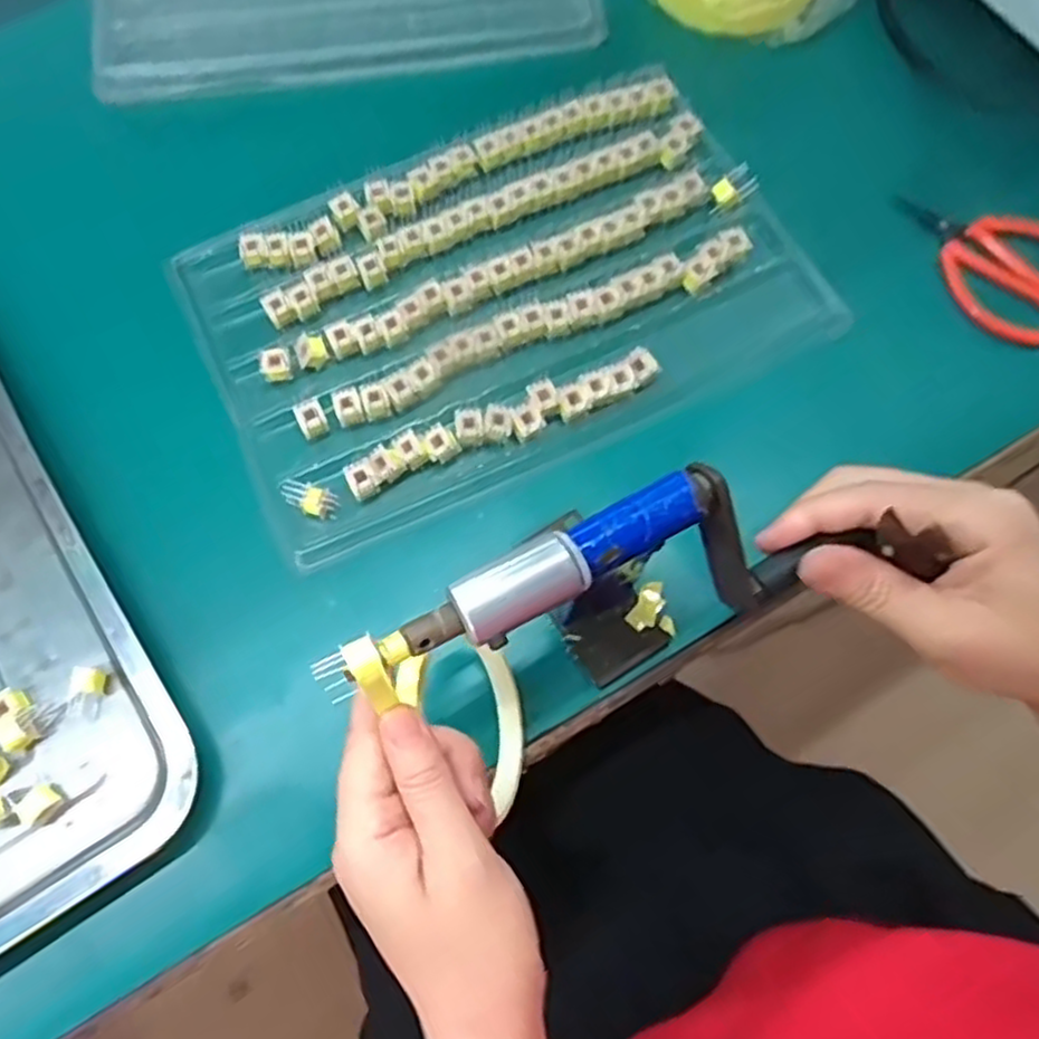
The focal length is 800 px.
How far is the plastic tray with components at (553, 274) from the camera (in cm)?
44.9
